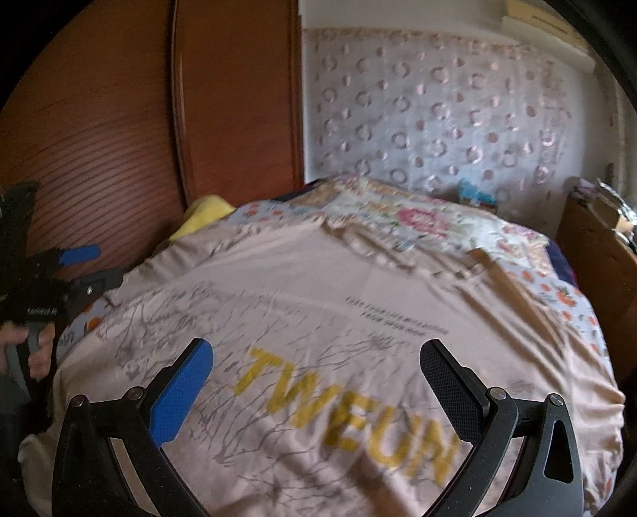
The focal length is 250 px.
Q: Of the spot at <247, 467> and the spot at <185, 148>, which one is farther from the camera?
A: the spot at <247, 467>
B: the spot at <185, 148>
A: B
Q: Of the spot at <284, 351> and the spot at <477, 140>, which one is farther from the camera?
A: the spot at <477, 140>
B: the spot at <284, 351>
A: A
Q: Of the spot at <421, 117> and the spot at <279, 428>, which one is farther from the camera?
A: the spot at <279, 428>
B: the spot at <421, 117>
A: B
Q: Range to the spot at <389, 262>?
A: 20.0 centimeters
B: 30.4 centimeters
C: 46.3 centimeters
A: B
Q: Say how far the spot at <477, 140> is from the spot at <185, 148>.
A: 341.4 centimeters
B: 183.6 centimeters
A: B
